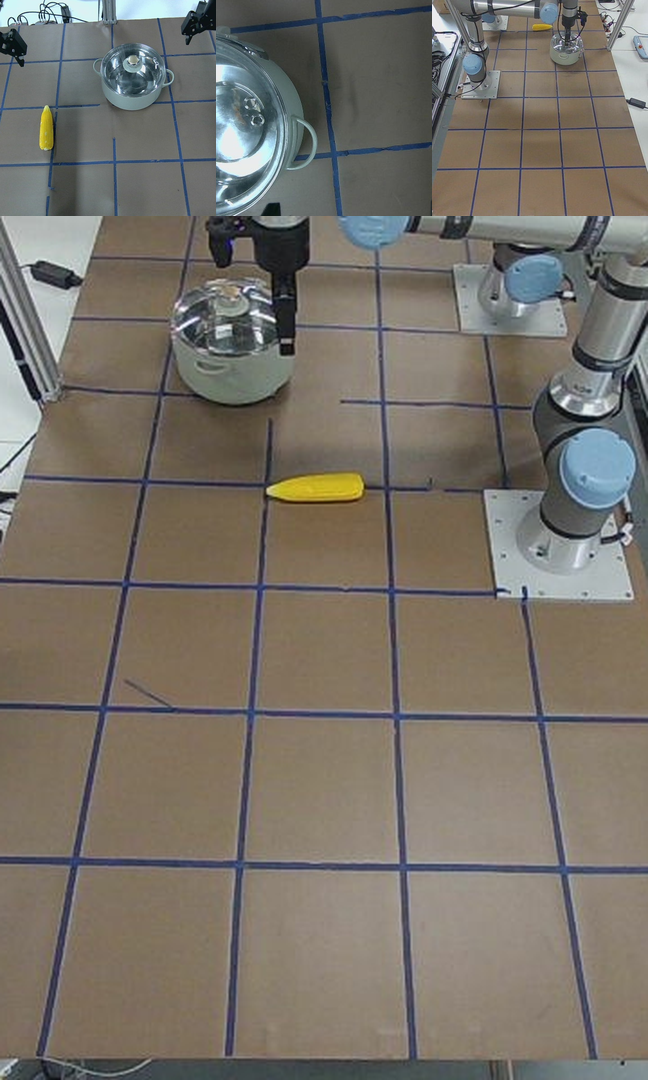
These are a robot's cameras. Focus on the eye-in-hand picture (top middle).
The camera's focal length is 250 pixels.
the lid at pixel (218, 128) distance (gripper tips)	12.7 inches.
